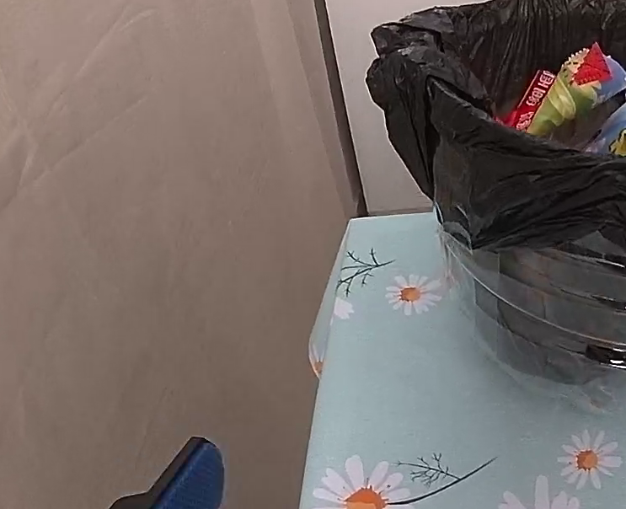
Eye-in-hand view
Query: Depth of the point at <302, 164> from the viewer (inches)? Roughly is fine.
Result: ~38 inches.
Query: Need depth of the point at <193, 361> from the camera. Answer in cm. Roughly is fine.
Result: ~58 centimetres.
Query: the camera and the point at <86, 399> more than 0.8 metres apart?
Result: Nope.
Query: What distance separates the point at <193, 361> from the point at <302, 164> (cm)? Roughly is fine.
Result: ~50 centimetres.
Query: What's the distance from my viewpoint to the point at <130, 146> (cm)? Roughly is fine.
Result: ~49 centimetres.
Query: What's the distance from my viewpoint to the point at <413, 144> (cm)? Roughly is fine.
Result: ~25 centimetres.
